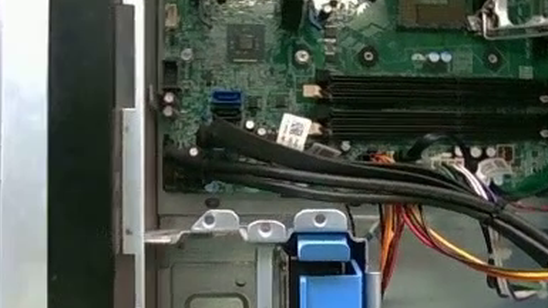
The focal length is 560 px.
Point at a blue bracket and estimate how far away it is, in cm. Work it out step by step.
Location: (332, 301)
Endpoints: (299, 295), (363, 295)
Size in pixels = 363 - 299 = 64 px
True size ~ 2.1 cm
Distance = focal length * true size / size in pixels = 560 * 2.1 / 64 = 18.4 cm
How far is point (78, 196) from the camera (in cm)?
16.4
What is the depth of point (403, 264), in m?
0.349
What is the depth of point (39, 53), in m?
0.333
